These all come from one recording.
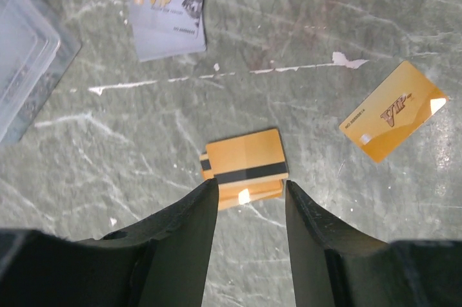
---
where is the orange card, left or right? Right
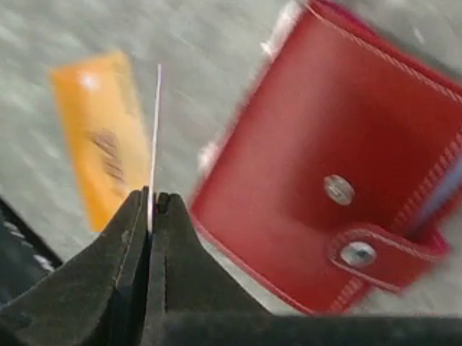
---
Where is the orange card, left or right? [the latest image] Left
